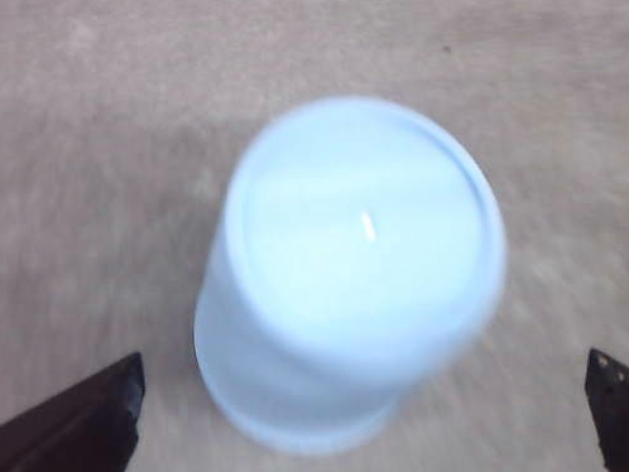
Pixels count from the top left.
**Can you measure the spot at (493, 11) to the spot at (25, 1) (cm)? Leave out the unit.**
21.1

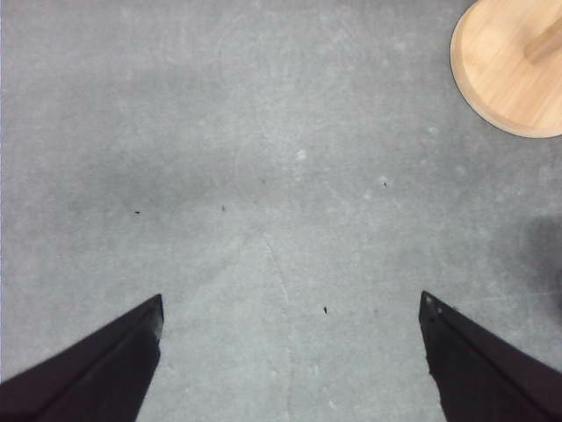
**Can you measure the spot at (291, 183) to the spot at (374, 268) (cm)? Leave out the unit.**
10.6

